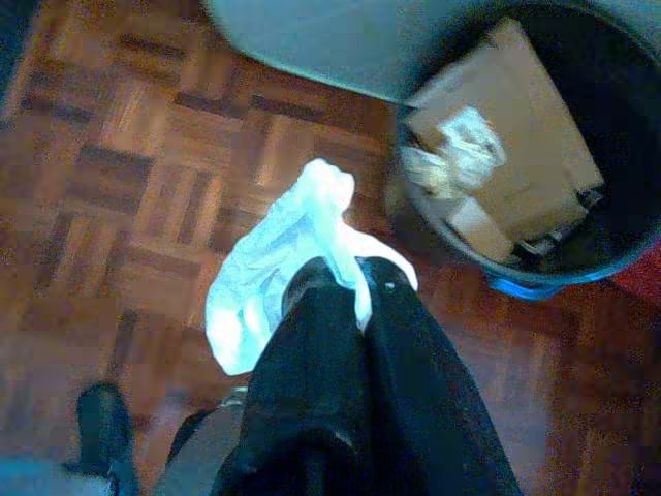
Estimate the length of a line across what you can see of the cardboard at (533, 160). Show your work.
True size ≈ 23.5 cm
Opposite edges: (454, 64), (581, 218)
Size in the image = √((581 − 454)² + (218 − 64)²) = 200 px
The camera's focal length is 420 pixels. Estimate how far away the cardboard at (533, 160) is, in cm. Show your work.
Depth = focal length × true size ÷ size in the image = 420 × 23.5 ÷ 200 = 49.4 cm
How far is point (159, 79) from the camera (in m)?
0.705
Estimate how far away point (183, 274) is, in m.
0.670
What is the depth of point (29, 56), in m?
0.703
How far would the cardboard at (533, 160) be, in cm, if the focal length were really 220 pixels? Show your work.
Depth = focal length × true size ÷ size in the image = 220 × 23.5 ÷ 200 = 25.9 cm
